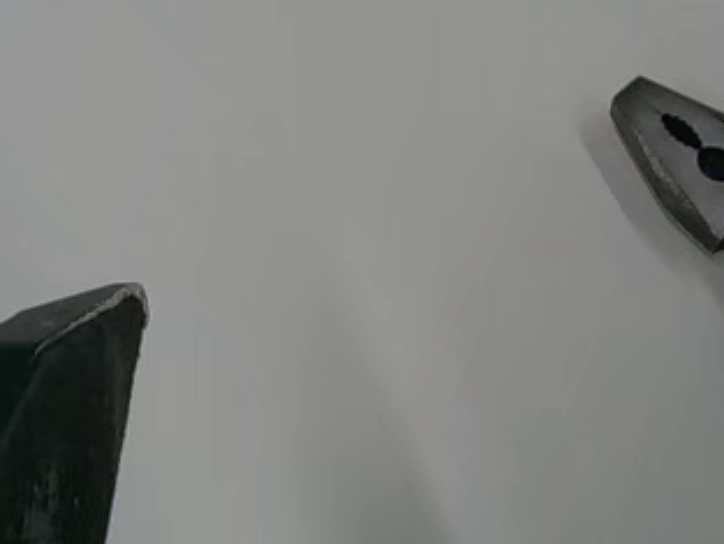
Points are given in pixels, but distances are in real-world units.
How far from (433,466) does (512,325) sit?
0.117 feet

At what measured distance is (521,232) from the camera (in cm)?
21.0

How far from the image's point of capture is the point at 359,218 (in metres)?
0.219

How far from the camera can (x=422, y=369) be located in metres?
0.204

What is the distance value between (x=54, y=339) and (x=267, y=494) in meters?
0.131

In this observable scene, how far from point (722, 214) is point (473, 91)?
6.9 centimetres

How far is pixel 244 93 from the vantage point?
23.9cm

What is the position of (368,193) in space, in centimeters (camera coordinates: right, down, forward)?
(0.2, -1.9, 22.1)

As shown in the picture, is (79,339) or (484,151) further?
(484,151)

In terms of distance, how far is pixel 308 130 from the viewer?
231 mm

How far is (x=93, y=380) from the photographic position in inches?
3.35

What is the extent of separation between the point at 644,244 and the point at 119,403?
143 millimetres

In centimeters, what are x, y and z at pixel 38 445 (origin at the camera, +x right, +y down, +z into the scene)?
(-2.5, 1.3, 7.1)

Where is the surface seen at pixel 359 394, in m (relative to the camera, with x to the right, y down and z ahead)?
(0.000, 0.027, 0.205)

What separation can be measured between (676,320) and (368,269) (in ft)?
0.231

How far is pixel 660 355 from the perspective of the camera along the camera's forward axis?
19.5 centimetres

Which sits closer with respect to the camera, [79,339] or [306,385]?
[79,339]

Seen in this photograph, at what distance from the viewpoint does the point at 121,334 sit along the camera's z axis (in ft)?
0.311

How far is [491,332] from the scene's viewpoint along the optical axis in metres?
0.204

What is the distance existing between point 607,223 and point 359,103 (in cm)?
7.0
